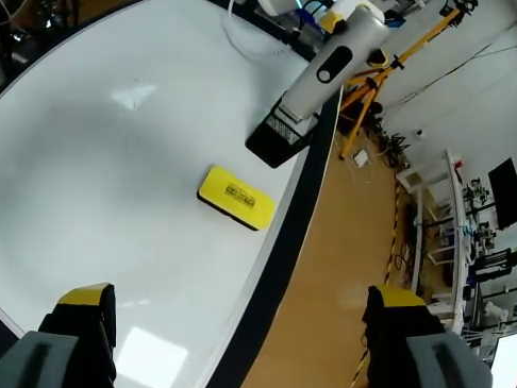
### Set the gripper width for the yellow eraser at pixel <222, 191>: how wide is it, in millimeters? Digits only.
53

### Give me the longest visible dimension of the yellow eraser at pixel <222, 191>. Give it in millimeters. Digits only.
109

